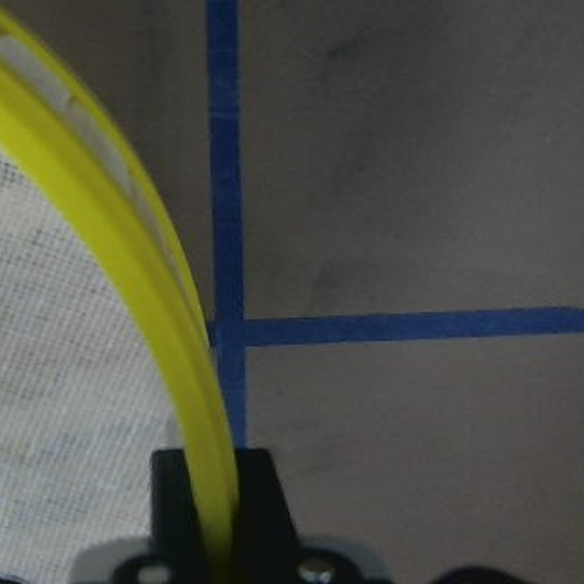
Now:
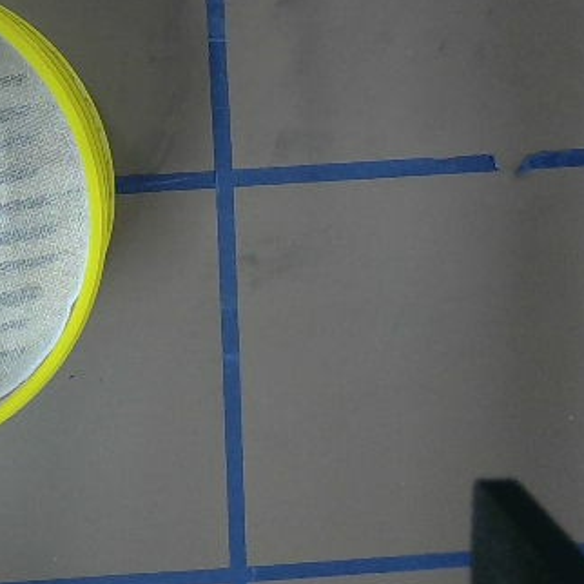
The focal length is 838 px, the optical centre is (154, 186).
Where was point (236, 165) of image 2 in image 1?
[250, 315]
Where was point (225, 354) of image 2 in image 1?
hidden
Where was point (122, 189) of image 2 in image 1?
hidden
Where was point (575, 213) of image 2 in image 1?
out of view
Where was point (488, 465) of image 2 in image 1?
out of view
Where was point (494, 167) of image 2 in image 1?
out of view
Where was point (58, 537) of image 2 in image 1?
out of view
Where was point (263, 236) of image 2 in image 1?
[292, 419]
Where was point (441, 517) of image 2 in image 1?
out of view
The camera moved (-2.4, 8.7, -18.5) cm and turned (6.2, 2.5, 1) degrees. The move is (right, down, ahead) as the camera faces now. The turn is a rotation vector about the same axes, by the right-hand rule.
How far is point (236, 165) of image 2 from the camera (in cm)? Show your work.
In image 1: (250, 315)
Lens distortion: small
With the camera's turn undone = (250, 315) rotated by (-6.2, -2.5, -1) degrees = (218, 408)
Shift in y = 408 − 165 = 243 px
Pixels from centre = 408 − 186 = 222 px
Depth = (focal length × move down − pixels from centre × move ahead) ÷ shift = (838 × 8.7 − 222 × (-18.5)) ÷ 243 = (7290.6 − (-4107)) ÷ 243 = 11397.6 ÷ 243 = 46.9 cm
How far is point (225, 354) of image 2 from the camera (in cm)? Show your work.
In image 1: hidden, so can't triangulate
Depth by eye ≈ 48.8 cm
